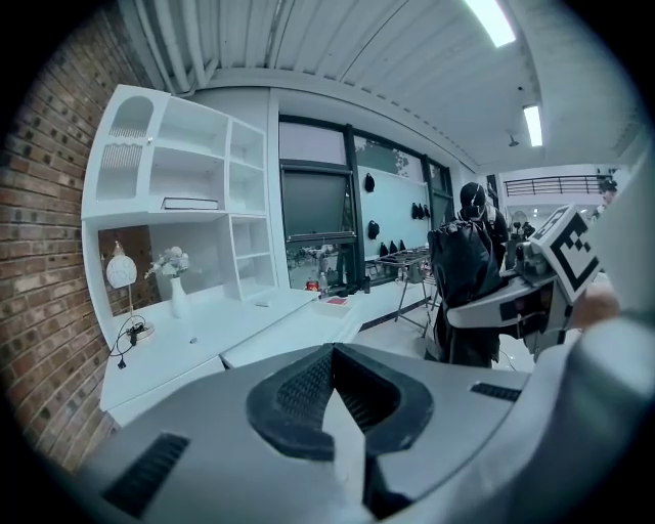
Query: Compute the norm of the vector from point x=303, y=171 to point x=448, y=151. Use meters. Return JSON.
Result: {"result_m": 2.81}
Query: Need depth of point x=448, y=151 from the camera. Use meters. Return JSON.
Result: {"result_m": 2.09}
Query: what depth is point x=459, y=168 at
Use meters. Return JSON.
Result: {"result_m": 2.41}
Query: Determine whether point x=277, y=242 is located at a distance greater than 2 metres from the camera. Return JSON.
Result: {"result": false}
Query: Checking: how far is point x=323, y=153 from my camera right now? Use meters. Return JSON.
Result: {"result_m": 1.61}
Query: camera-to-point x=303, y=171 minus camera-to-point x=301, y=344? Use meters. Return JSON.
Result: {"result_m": 0.95}
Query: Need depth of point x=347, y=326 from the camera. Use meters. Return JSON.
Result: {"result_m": 0.70}
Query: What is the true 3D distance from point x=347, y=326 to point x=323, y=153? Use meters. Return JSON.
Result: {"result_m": 1.88}
